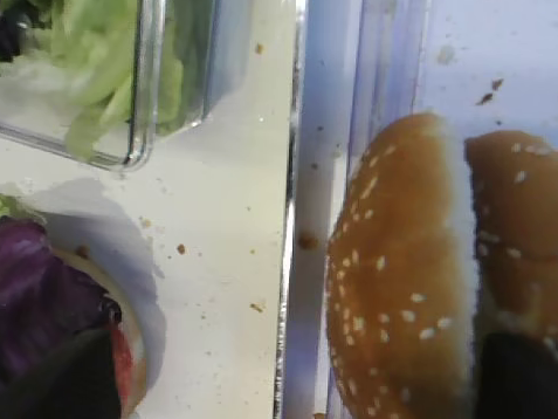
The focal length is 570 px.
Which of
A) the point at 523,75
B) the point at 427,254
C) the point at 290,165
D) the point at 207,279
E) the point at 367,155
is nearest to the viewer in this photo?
the point at 427,254

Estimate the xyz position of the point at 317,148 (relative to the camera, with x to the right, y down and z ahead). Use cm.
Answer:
(1.4, -2.2, 20.0)

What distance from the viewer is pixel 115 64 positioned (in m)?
0.17

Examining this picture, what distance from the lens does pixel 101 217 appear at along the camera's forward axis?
239mm

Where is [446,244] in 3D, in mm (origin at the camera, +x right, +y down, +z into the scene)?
(31, 6, 106)

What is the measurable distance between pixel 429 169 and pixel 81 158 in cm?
10.1

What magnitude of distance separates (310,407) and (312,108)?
12.0 cm

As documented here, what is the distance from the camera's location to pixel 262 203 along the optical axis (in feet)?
0.69

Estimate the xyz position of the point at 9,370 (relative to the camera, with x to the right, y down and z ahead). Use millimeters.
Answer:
(-102, 61, 221)

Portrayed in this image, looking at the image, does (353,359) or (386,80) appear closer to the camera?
(353,359)

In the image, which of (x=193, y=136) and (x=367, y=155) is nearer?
(x=367, y=155)

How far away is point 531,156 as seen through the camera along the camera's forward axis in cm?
12.1

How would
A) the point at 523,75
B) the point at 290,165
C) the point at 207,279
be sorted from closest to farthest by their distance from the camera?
the point at 523,75 → the point at 290,165 → the point at 207,279

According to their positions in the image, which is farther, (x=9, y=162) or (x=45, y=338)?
(x=9, y=162)

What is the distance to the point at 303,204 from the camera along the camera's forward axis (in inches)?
8.17

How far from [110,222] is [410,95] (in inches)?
5.15

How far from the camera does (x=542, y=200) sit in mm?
116

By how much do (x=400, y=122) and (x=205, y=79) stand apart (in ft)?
0.30

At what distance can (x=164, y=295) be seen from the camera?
239mm

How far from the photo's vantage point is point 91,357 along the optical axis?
0.11m

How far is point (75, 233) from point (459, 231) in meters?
0.18

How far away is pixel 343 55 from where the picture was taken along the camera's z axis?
0.618 ft
